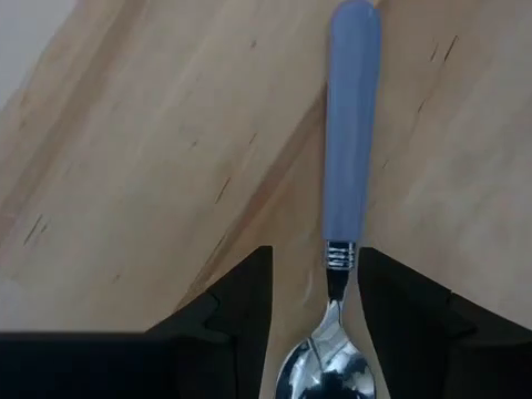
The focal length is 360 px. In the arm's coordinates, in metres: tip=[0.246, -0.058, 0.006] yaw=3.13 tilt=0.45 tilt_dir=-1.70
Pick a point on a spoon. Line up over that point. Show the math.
Spoon: pixel (325, 371)
Where the gripper would land: (312, 261)
Error right in the image ~ 0.003 m
Error up in the image ~ -0.037 m
Image right, in the arm's axes = (cos(yaw), sin(yaw)) = (cos(3.13), sin(3.13)) = (-1.000, 0.012)
Image up, in the arm's axes = (-sin(yaw), cos(yaw)) = (-0.012, -1.000)
Move = error right * image right + error up * image up = 0.003 * (-1.000, 0.012) + (-0.037) * (-0.012, -1.000) = (-0.003, 0.037) m
Goal = tip + move = (0.246, -0.058) + (-0.003, 0.037) = (0.243, -0.021) m
Distance to move = sqrt((-0.003)**2 + 0.037**2) = 0.037 m
Lined up to begin with (within 0.02 m)? 0.037 >= 0.02, so no
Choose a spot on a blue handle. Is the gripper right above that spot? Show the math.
Blue handle: pixel (355, 44)
Where the gripper would land: (312, 261)
Error right in the image ~ 0.012 m
Error up in the image ~ 0.071 m
Image right, in the arm's axes = (cos(yaw), sin(yaw)) = (cos(3.13), sin(3.13)) = (-1.000, 0.012)
Image up, in the arm's axes = (-sin(yaw), cos(yaw)) = (-0.012, -1.000)
Move = error right * image right + error up * image up = 0.012 * (-1.000, 0.012) + 0.071 * (-0.012, -1.000) = (-0.013, -0.071) m
Goal = tip + move = (0.246, -0.058) + (-0.013, -0.071) = (0.233, -0.129) m
Distance to move = sqrt((-0.013)**2 + (-0.071)**2) = 0.072 m
Lined up (within 0.02 m)? 0.072 >= 0.02, so no
